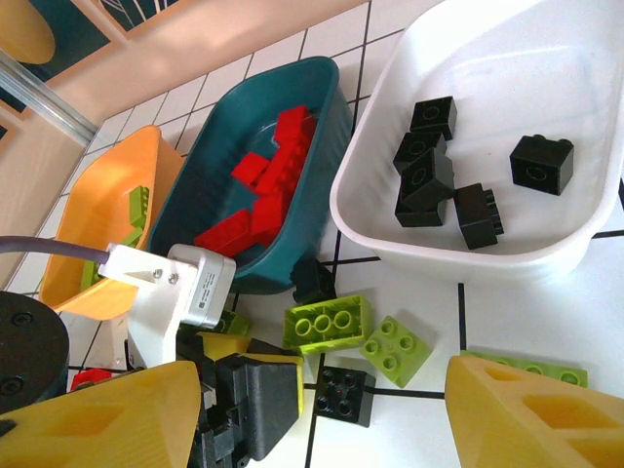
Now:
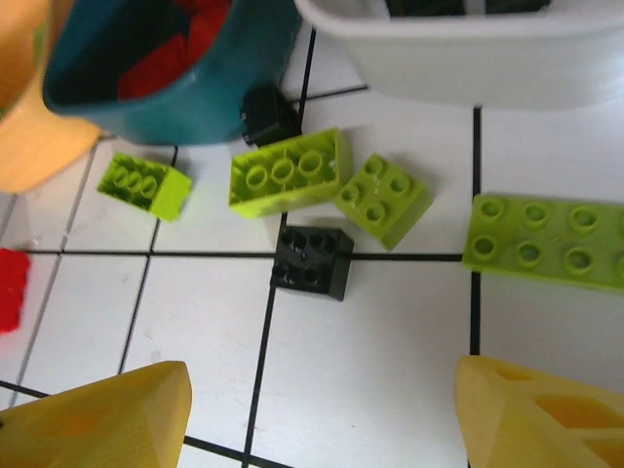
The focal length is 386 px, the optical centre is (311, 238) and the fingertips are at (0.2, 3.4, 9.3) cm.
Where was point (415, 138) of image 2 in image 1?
[418, 301]
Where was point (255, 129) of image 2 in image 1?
[303, 292]
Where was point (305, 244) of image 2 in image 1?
[340, 382]
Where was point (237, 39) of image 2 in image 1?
[292, 234]
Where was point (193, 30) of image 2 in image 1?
[256, 212]
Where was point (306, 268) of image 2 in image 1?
[341, 402]
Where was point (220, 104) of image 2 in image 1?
[277, 273]
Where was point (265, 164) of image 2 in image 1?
[309, 317]
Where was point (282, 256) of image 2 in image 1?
[322, 390]
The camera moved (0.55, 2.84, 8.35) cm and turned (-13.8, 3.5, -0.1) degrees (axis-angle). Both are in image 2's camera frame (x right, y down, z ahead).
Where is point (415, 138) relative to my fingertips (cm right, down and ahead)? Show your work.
Same point in image 1: (418, 301)
Lens distortion: small
Without the rotation = (418, 301) rotated by (13.8, -3.5, 0.1) degrees = (392, 207)
Shift in y = 207 - 138 = 69 px
Pixels from centre = 207 - 238 = -31 px
Depth = (focal length × move down - pixels from centre × move ahead) / shift = (386 × 2.84 - (-31) × 8.35) / 69 = (1096.24 - (-258.85)) / 69 = 1355.09 / 69 = 19.6 cm
Right of the camera = (x - centre x) × depth / focal length = (415 - 311) × 19.6 / 386 = 5.3 cm
Down from the camera = (y - centre y) × depth / focal length = (138 - 238) × 19.6 / 386 = -5.1 cm
Offset = (right, down, depth) - fingertips = (5.3, -5.1, 19.6) - (0.2, 3.4, 9.3) = (5.1, -8.5, 10.3) cm
If I closed now, would that point be between the fingertips? no
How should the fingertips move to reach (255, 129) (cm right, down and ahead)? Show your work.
Same point in image 1: (303, 292)
Lens distortion: small
Without the rotation = (303, 292) rotated by (13.8, -3.5, 0.1) degrees = (279, 199)
Shift in y = 199 - 129 = 70 px
Pixels from centre = 199 - 238 = -39 px
Depth = (focal length × move down - pixels from centre × move ahead) / shift = (386 × 2.84 - (-39) × 8.35) / 70 = (1096.24 - (-325.65)) / 70 = 1421.89 / 70 = 20.3 cm
Right of the camera = (x - centre x) × depth / focal length = (255 - 311) × 20.3 / 386 = -2.9 cm
Down from the camera = (y - centre y) × depth / focal length = (129 - 238) × 20.3 / 386 = -5.7 cm
Offset = (right, down, depth) - fingertips = (-2.9, -5.7, 20.3) - (0.2, 3.4, 9.3) = (-3.1, -9.1, 11.0) cm
If I closed now, would that point be between the fingertips? no
